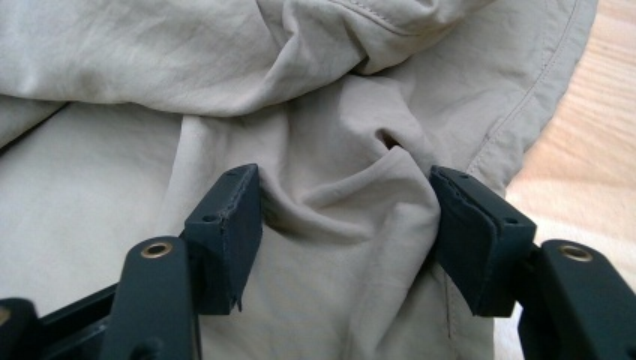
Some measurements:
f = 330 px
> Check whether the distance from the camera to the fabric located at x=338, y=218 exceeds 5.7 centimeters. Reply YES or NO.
YES
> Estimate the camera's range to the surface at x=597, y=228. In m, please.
0.109 meters
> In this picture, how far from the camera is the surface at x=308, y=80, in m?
0.105 meters
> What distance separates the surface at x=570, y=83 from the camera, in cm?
13.8 centimeters
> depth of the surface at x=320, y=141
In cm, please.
10.8 centimeters
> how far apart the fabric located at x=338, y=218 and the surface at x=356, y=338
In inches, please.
1.3 inches
